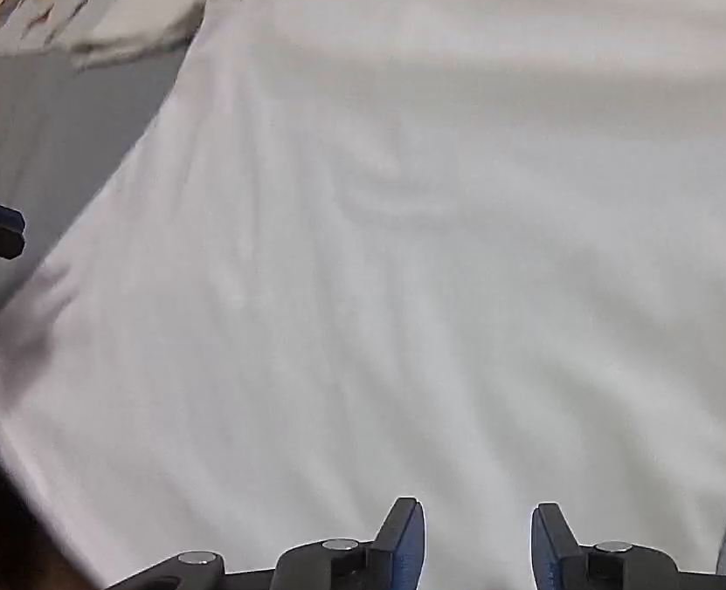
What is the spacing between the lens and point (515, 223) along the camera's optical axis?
0.31m

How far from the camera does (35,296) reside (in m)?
0.47

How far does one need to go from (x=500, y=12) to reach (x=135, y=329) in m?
0.32

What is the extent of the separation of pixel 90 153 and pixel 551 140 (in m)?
0.41

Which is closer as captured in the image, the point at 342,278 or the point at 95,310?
the point at 342,278

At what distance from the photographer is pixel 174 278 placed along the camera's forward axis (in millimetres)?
393

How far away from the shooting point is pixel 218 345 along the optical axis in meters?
0.35

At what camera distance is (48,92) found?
0.68 metres

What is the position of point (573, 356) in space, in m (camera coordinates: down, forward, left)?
(0.025, 0.263, -0.088)

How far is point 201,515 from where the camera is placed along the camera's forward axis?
299 mm

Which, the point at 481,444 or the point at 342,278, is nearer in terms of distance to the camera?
the point at 481,444

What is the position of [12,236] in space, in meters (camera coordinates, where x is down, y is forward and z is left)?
(-0.038, 0.340, 0.205)

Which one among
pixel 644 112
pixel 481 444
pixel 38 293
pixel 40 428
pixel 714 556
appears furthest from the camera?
pixel 38 293

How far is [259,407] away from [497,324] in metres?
0.12

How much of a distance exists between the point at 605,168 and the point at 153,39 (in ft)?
1.66

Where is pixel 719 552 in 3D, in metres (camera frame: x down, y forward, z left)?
(0.093, 0.199, -0.128)

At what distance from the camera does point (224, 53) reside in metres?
0.52

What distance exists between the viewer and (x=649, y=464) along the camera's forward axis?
22.7 cm

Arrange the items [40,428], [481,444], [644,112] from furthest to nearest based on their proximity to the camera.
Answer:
[40,428] → [644,112] → [481,444]

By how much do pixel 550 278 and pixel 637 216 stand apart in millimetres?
53

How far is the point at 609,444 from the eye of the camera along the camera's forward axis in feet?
0.78

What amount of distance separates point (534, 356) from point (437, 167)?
0.13 m

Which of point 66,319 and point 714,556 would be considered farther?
point 66,319
